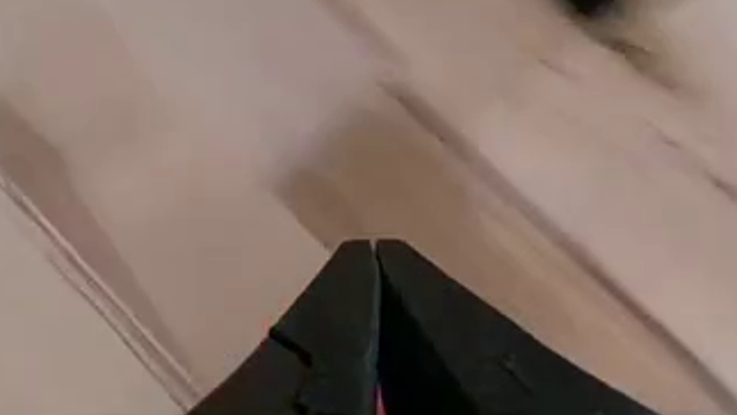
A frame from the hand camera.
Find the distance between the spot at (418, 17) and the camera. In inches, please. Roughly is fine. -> roughly 7 inches
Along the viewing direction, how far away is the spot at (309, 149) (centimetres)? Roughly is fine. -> roughly 17 centimetres
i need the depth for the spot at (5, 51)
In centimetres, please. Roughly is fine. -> roughly 17 centimetres
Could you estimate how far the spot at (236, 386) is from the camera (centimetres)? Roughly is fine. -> roughly 7 centimetres
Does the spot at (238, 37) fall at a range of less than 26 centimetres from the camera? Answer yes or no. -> yes
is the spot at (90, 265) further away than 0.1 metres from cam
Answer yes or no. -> yes
